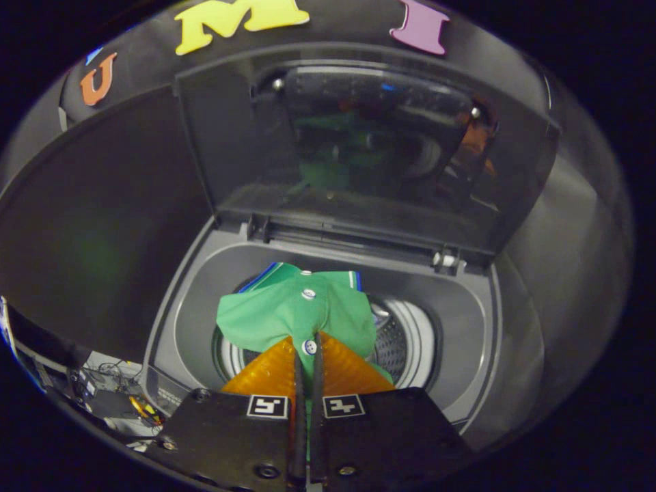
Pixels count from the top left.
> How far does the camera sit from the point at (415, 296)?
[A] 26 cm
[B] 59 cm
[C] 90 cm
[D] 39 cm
A
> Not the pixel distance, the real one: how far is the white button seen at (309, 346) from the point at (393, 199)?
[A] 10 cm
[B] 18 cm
B
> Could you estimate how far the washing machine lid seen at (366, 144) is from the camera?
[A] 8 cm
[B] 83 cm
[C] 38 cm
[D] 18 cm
D
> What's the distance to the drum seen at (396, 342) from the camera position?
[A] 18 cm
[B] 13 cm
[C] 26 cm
C
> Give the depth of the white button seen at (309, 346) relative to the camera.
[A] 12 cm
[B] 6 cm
A
